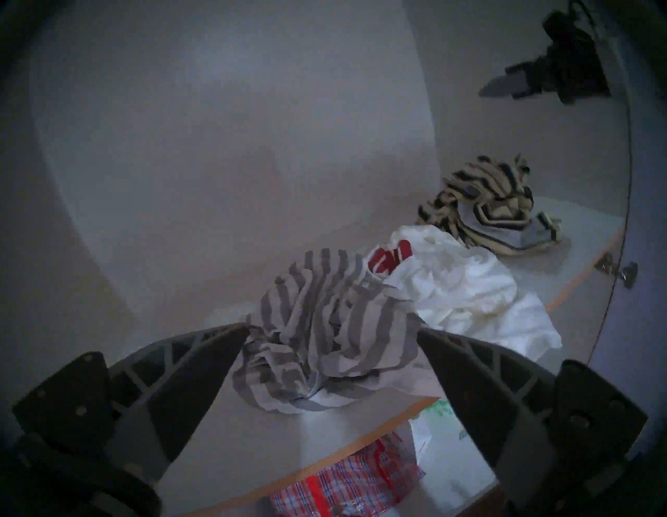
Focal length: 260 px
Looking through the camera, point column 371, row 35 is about 571 millimetres away.
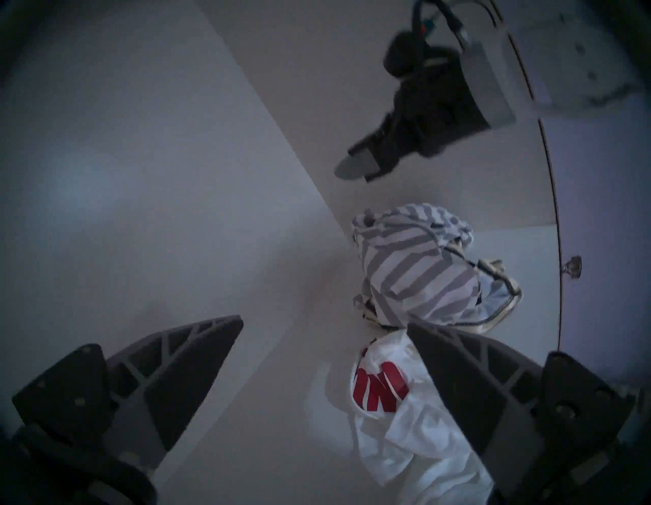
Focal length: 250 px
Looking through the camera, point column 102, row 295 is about 360 millimetres away.
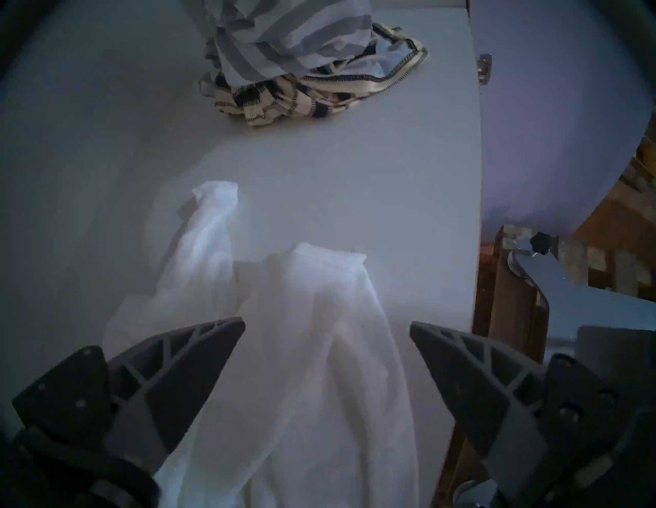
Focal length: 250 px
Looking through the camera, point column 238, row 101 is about 250 millimetres away.
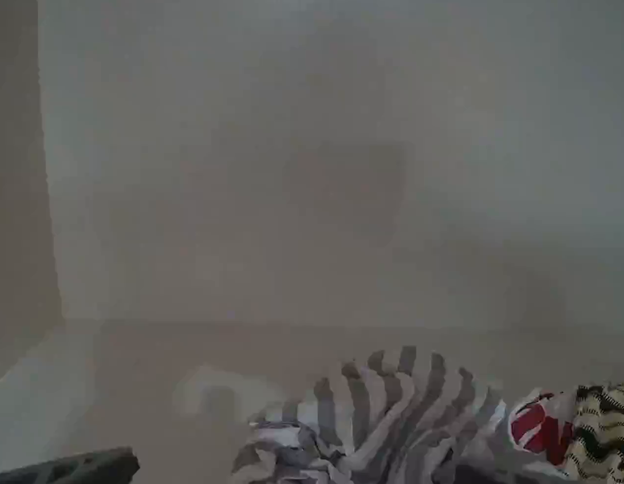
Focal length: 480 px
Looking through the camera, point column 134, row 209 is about 654 millimetres away.
